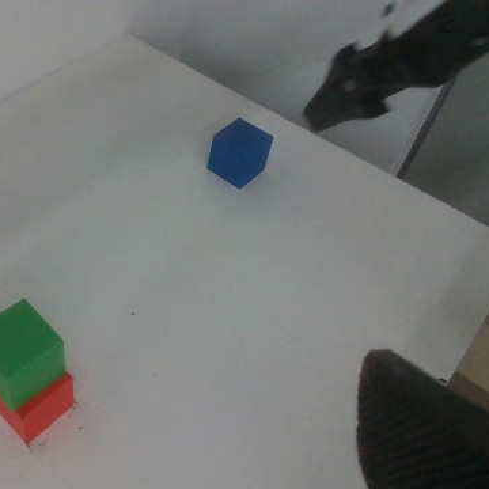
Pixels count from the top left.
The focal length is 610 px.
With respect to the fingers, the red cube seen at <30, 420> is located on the left.
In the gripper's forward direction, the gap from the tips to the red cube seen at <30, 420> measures two hundred ninety-three millimetres.
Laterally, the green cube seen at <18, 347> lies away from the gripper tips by ninety-seven millimetres to the left.
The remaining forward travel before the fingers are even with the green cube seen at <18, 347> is two hundred eighty-two millimetres.
